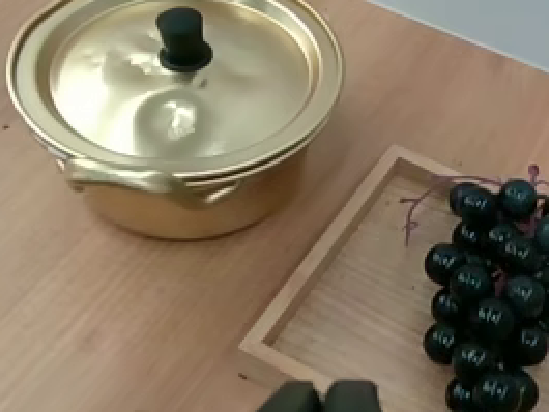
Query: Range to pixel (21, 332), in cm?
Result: 41.8 cm
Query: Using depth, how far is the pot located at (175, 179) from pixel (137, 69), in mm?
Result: 79 mm
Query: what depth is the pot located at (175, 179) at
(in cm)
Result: 38.2 cm
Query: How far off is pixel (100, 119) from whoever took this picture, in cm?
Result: 41.0 cm
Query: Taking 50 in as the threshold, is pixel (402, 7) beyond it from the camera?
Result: no
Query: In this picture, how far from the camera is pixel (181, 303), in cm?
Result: 42.7 cm
